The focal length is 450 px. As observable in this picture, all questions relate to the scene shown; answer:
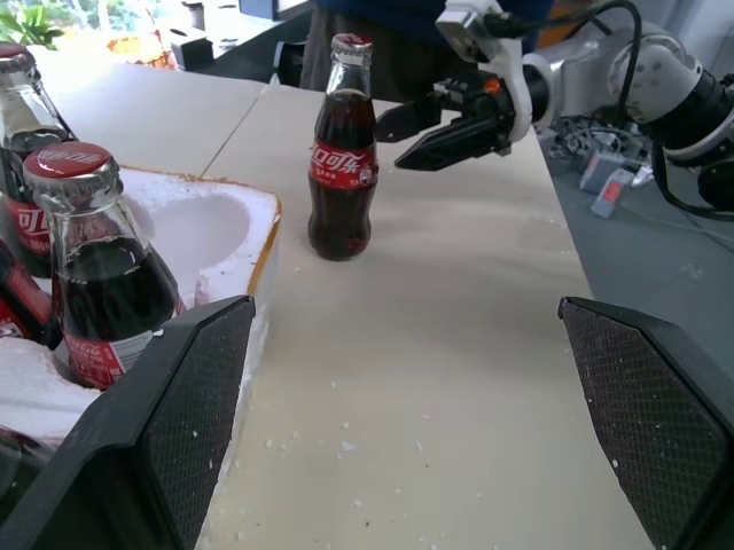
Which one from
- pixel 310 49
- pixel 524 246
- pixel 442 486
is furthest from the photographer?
pixel 310 49

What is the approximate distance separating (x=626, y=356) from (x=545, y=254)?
38.7cm

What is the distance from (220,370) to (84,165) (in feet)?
0.394

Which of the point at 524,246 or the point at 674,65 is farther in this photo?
the point at 524,246

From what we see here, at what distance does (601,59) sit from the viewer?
1.174ft

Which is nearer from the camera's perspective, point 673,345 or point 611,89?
point 673,345

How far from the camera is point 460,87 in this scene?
379mm

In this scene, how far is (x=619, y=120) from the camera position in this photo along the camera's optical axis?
1.244ft

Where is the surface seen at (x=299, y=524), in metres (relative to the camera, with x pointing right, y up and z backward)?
(-0.037, -0.137, -0.247)

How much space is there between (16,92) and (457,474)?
0.318m

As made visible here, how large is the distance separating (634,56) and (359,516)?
374mm

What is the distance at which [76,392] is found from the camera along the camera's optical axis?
189mm

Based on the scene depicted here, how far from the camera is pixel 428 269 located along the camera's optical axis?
410mm

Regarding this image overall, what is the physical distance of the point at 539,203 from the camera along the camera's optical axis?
512mm

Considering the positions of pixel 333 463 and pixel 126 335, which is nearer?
pixel 126 335

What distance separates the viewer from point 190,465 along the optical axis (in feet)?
0.223

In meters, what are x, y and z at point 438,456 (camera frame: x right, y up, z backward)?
(0.045, -0.113, -0.283)

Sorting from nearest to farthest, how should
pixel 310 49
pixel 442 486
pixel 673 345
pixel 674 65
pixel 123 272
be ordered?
pixel 673 345
pixel 123 272
pixel 442 486
pixel 674 65
pixel 310 49

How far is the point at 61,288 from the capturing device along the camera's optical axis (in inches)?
6.99

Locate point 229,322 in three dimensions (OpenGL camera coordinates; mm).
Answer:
(-27, -9, -88)

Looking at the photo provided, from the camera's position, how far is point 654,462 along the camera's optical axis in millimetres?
71

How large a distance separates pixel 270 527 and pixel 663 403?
233mm

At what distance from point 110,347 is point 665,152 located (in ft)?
1.480
